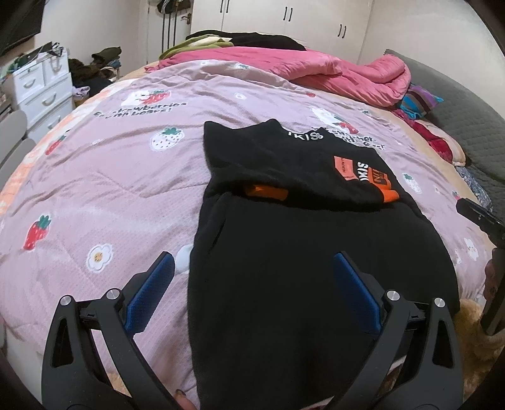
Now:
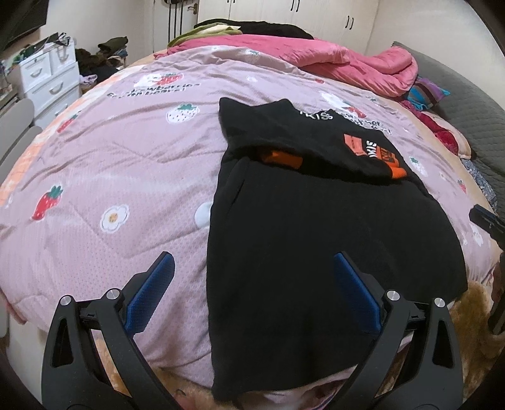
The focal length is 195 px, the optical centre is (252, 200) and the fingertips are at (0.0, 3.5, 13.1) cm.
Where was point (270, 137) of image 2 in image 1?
[254, 169]
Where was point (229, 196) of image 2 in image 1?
[209, 238]
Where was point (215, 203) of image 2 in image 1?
[195, 245]
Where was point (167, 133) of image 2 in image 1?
[150, 163]
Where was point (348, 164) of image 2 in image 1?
[337, 193]
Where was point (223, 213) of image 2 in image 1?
[203, 257]
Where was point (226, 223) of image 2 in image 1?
[206, 267]
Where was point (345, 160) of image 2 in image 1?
[334, 187]
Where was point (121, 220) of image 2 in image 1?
[105, 260]
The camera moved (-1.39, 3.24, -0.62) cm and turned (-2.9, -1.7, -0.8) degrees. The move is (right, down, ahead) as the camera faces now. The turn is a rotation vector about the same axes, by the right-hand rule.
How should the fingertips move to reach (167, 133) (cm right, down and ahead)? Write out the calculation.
Match in image 1: (150, 163)
Lens distortion: too large to triangulate
Estimated depth ≈ 27.4 cm
Right of the camera ≈ -13.4 cm
Down from the camera ≈ -10.6 cm
From the fingertips = (right, down, depth) - fingertips = (-13.4, -10.6, 27.4) - (0.0, 3.5, 13.1) = (-13.4, -14.1, 14.3) cm
Between the fingers? no
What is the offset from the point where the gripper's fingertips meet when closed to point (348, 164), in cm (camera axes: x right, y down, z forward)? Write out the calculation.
Match in image 1: (337, 193)
Lens distortion: too large to triangulate
Estimated depth ≈ 26.5 cm
Right of the camera ≈ 14.5 cm
Down from the camera ≈ -5.5 cm
From the fingertips = (right, down, depth) - fingertips = (14.5, -5.5, 26.5) - (0.0, 3.5, 13.1) = (14.5, -9.0, 13.4) cm
Between the fingers? no
